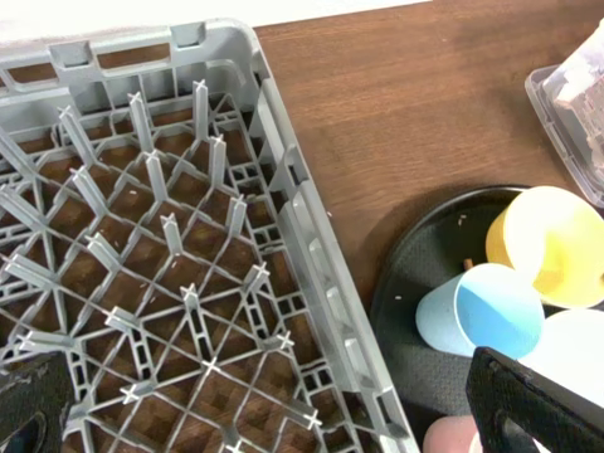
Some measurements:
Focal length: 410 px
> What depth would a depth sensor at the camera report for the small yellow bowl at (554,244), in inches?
~17.9 in
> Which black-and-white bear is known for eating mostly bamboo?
The giant panda is known for eating mostly bamboo.
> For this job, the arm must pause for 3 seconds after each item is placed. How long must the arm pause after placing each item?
It must pause for 3 seconds.
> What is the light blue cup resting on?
The light blue cup is resting on a round black tray or plate.
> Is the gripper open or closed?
The gripper is open.
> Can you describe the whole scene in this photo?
A grey plastic rack with rows of upright pegs sits on a brown wood-grain surface. To its right, a round black tray or plate holds yellow, light blue, white and pink cup-like items, with a clear plastic container near the upper right corner. Dark gripper fingers show at the lower left and lower right.
